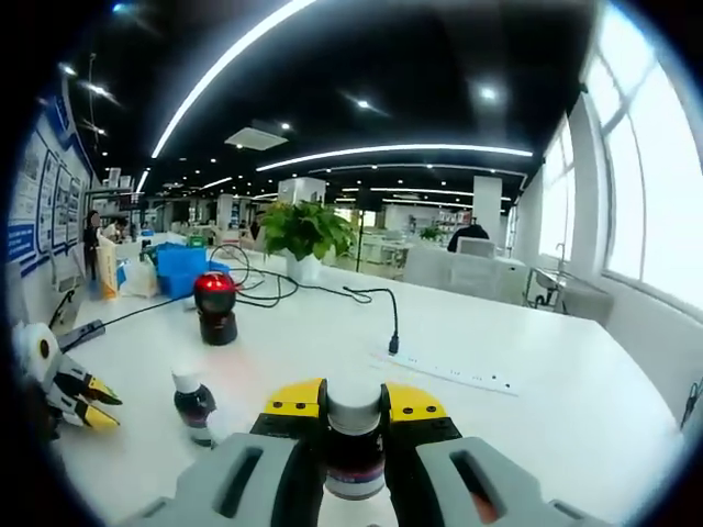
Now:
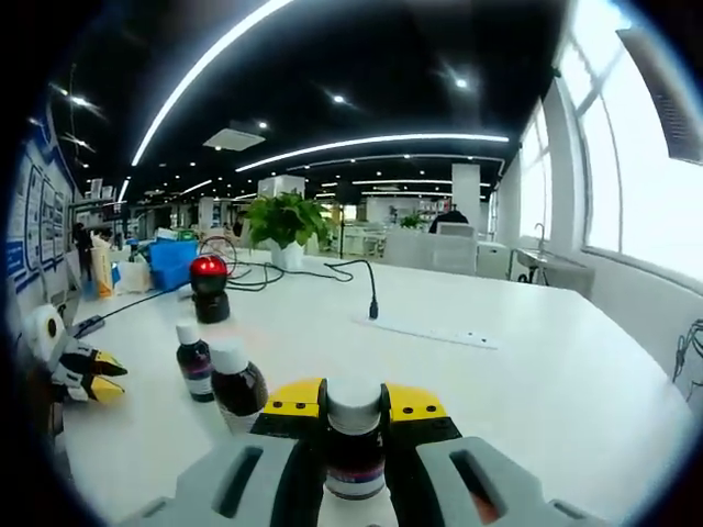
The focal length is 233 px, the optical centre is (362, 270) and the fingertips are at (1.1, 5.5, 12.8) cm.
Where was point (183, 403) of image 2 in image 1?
[182, 443]
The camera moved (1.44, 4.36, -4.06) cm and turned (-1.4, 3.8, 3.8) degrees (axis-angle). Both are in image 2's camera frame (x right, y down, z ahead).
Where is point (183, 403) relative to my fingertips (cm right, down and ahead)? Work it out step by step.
Same point in image 1: (182, 443)
Lens distortion: too large to triangulate
Depth by eye ≈ 18.4 cm
Right of the camera ≈ -21.7 cm
Down from the camera ≈ 16.2 cm
Offset = (right, down, depth) − fingertips = (-21.7, 16.2, 18.4) − (1.1, 5.5, 12.8) = (-22.8, 10.7, 5.6) cm
Would the fingertips close on that exact spot? no
